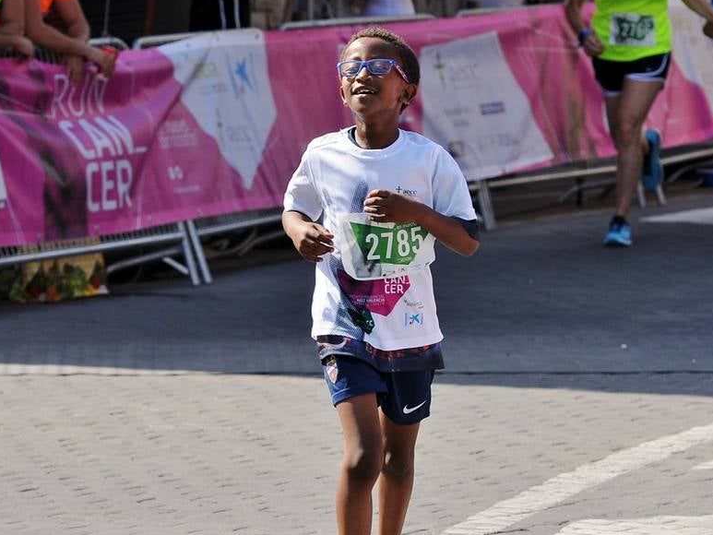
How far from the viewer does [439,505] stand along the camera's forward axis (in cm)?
698

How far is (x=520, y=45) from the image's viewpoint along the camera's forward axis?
1466 cm

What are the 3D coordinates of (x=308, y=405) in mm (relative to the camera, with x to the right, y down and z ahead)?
(-195, 561, 8653)

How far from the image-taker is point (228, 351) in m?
9.79

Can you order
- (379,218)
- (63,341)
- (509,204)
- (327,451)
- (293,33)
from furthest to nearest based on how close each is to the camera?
1. (509,204)
2. (293,33)
3. (63,341)
4. (327,451)
5. (379,218)

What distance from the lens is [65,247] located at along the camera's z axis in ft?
37.6

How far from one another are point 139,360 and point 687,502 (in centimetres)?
334

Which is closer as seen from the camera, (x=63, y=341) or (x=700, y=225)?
(x=63, y=341)

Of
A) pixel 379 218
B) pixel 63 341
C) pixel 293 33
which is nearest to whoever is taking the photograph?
pixel 379 218

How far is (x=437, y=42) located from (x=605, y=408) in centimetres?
587

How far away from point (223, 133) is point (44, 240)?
158 cm

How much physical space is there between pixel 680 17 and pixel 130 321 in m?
6.65

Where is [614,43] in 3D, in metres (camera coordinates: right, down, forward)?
(1.58, -1.36, 13.01)

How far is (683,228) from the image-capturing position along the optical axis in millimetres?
13964

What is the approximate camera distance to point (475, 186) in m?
14.3

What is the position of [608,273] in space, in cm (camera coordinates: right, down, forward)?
(143, 3, 1207)

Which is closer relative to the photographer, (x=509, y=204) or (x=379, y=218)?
(x=379, y=218)

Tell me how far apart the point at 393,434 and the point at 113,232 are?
6.22 meters

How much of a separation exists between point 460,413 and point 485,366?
0.99 metres

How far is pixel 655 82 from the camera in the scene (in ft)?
42.7

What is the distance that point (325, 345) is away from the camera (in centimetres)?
557

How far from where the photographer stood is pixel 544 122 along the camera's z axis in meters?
14.9

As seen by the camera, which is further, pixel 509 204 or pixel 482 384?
pixel 509 204
